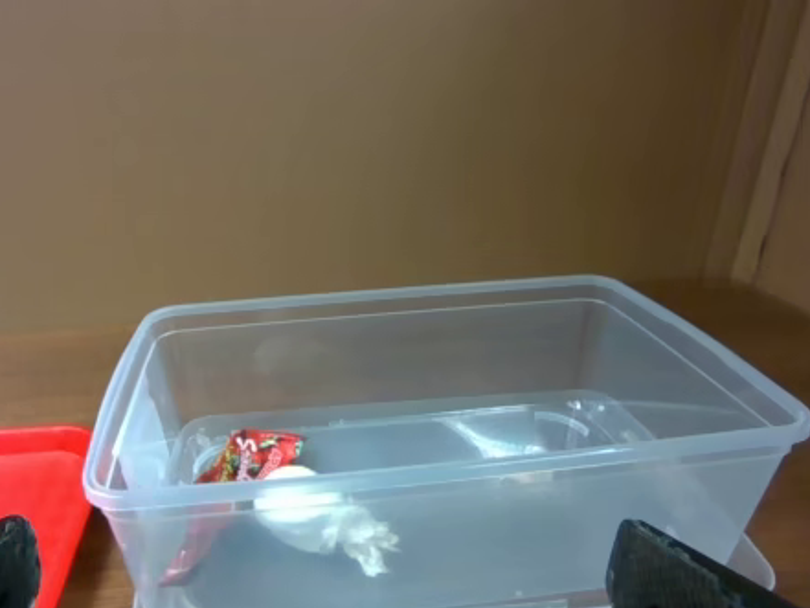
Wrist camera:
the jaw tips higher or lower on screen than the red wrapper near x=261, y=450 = lower
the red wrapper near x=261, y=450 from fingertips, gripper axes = left: 4.2 centimeters / down: 16.3 centimeters / forward: 24.9 centimeters
